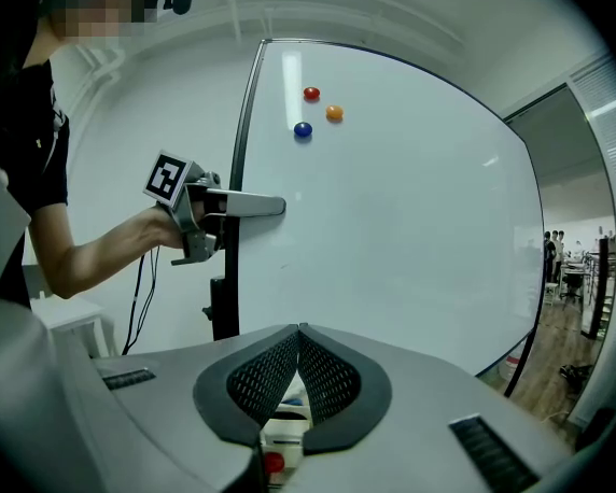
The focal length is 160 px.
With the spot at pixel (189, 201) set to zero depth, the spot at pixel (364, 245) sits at 5.7 cm.
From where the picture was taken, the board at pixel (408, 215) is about 23.4 cm away.
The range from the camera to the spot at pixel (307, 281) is 23.2 cm.
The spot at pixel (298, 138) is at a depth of 22.8 cm.
